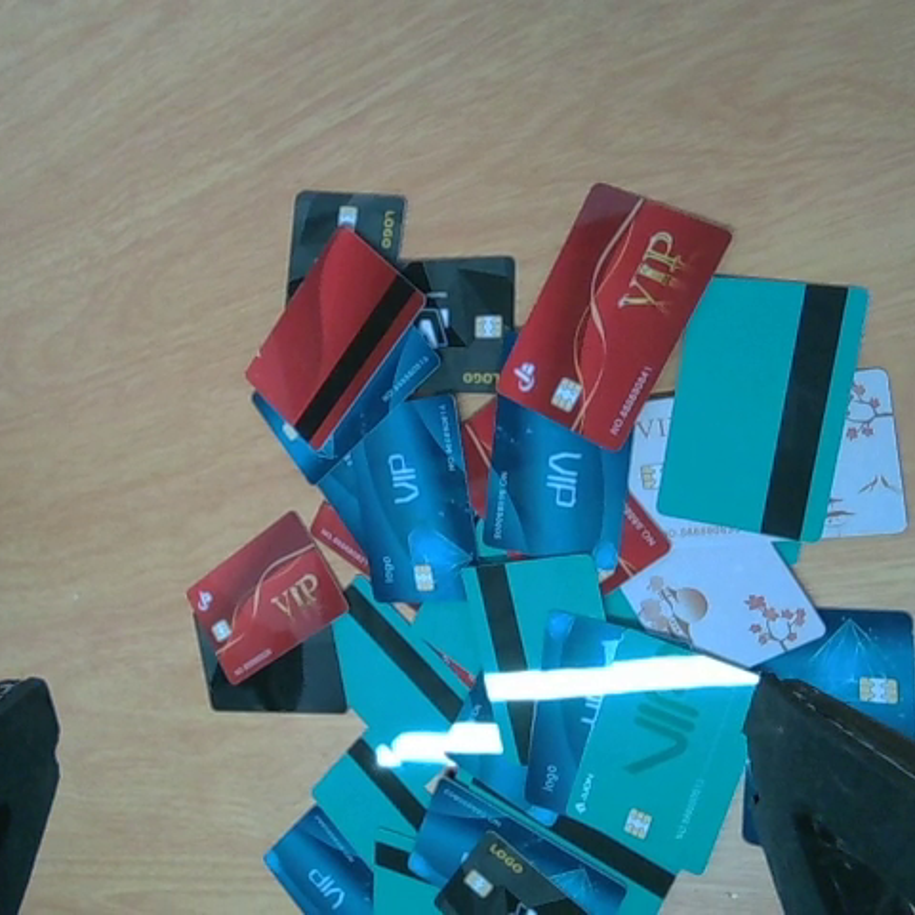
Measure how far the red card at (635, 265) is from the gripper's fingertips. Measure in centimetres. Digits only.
21.8
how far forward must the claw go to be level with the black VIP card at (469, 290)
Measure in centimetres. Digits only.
22.7
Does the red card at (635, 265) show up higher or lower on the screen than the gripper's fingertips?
higher
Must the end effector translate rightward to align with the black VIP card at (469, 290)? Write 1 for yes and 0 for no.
1
